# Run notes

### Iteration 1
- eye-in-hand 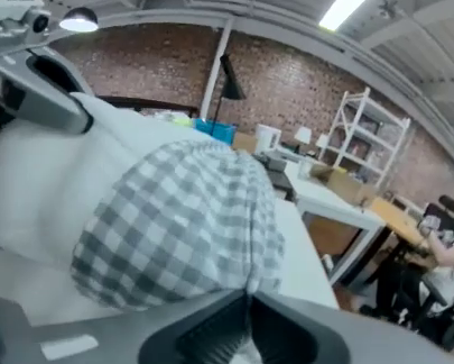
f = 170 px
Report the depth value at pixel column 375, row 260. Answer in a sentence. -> It's 1.62 m away.
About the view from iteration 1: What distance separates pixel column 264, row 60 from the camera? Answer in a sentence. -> That's 2.48 m.

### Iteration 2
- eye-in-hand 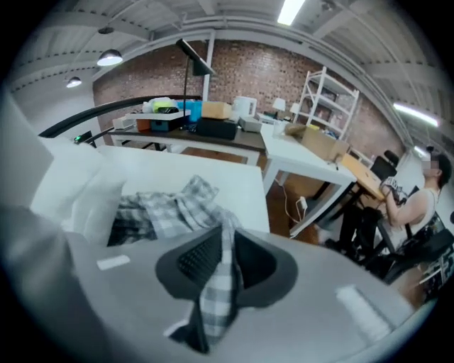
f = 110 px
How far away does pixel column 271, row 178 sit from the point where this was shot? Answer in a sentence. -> It's about 0.50 m away.
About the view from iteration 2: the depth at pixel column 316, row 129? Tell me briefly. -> Approximately 0.51 m.
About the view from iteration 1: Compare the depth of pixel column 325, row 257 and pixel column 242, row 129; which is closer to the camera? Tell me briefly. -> Looks like pixel column 325, row 257.
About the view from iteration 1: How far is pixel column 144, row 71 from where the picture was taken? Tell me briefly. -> 2.79 m.
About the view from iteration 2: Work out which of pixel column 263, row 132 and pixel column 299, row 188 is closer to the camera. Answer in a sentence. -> That's pixel column 263, row 132.
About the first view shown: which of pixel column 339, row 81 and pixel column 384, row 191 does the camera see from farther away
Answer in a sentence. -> The more distant is pixel column 384, row 191.
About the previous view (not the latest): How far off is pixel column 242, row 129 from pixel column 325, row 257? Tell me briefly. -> Around 2.32 m, point to point.
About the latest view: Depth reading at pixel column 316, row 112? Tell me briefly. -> About 1.68 m.
